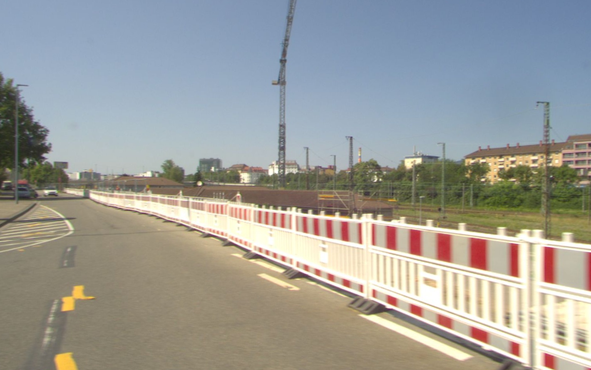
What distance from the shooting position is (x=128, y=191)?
30027 mm

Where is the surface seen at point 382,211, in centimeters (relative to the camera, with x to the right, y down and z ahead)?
(1106, 322, 5089)

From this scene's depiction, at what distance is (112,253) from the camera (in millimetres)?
9689

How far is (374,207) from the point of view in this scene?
4938cm

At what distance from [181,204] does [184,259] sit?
8.41 meters

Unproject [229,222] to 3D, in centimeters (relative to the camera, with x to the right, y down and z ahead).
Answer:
(-169, 94, 1080)

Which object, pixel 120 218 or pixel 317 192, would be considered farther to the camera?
pixel 317 192

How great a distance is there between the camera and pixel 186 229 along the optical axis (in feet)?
48.9

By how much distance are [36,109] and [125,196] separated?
40.8 m

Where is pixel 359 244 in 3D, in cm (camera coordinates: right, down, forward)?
(80, 71, 506)

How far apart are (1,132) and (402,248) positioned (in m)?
60.9

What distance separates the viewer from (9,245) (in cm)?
1165

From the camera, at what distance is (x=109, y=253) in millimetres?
9686

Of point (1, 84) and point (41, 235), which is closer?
point (41, 235)

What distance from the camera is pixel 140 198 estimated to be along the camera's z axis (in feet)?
81.6

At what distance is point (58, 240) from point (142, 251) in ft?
13.6

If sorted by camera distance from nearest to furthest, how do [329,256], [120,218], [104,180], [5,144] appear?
1. [329,256]
2. [120,218]
3. [104,180]
4. [5,144]

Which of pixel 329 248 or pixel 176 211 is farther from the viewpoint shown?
pixel 176 211

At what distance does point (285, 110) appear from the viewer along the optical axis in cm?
7734

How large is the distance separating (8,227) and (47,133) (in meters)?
48.3

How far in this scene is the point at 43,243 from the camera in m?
12.0

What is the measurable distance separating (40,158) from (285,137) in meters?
38.1

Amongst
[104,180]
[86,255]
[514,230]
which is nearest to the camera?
[86,255]
